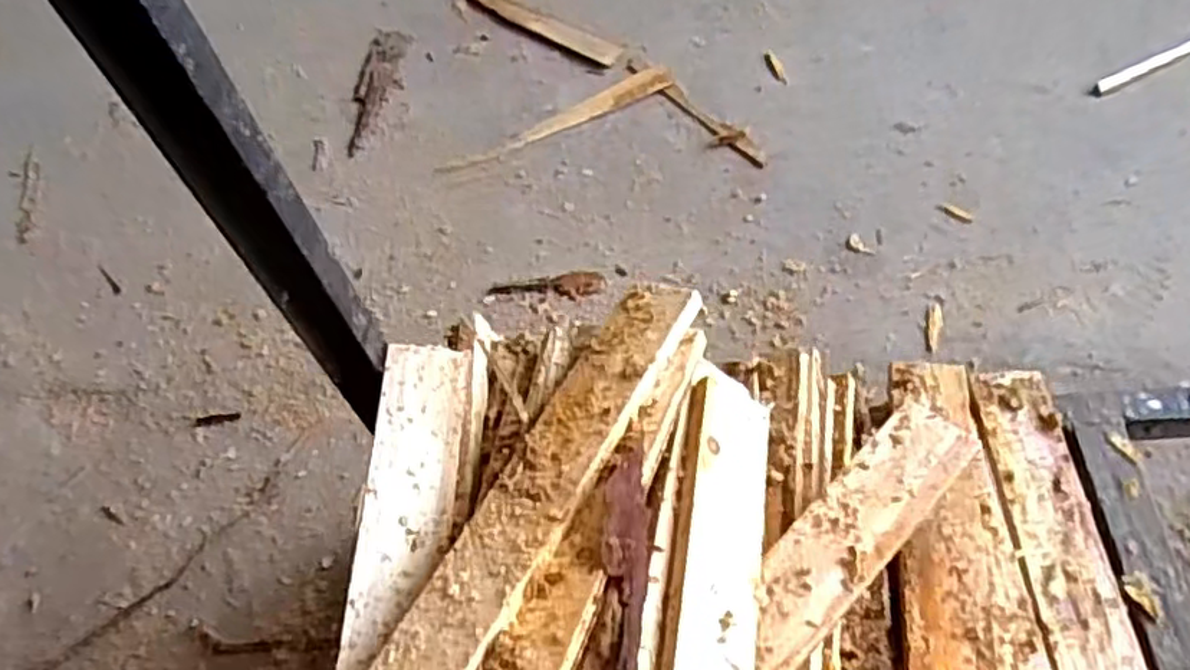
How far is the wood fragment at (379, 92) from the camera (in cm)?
158.7
